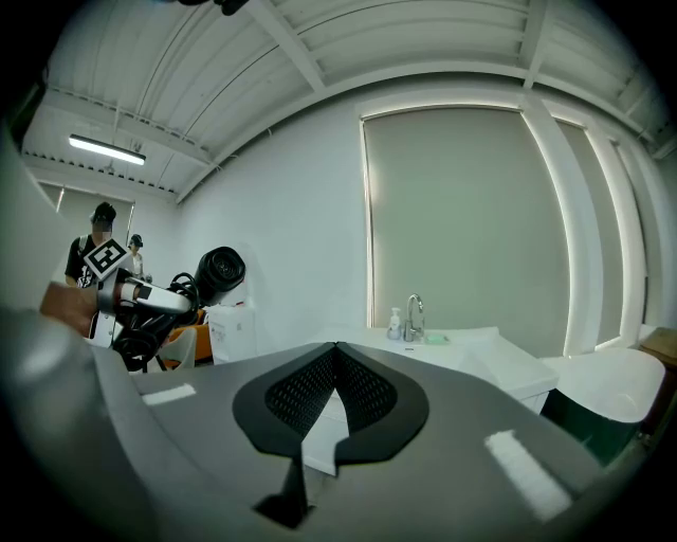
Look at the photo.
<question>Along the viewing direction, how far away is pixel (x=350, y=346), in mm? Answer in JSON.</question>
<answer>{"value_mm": 97}</answer>
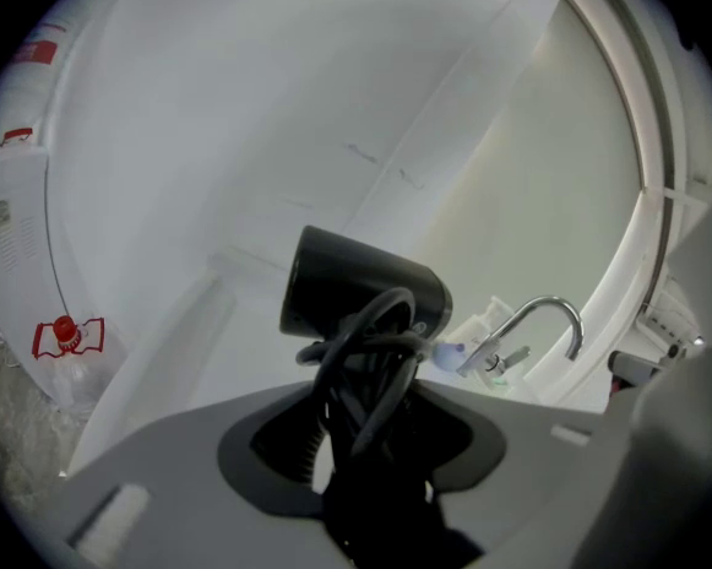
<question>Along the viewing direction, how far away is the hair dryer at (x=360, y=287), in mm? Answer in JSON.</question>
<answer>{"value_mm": 112}</answer>
